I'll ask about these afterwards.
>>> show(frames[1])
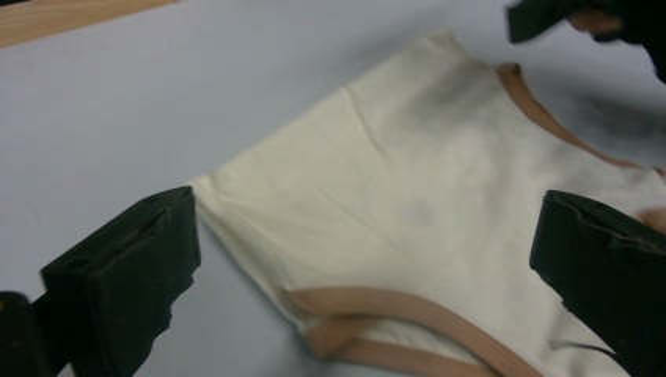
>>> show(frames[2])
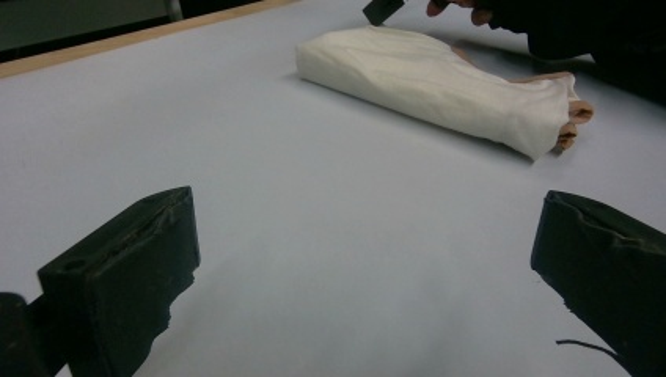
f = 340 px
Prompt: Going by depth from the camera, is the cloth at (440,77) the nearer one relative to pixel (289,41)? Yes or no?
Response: yes

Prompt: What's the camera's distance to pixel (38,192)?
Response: ~19.4 cm

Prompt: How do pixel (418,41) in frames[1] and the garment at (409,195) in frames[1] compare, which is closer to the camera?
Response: the garment at (409,195) in frames[1]

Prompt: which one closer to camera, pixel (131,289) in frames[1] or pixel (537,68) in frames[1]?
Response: pixel (131,289) in frames[1]

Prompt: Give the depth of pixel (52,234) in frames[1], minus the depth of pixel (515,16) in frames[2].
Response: -17.8 cm

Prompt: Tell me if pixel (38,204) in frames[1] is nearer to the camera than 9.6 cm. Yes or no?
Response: no

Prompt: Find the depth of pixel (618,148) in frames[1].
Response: ~27.0 cm

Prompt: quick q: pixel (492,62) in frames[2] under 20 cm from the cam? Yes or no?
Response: no

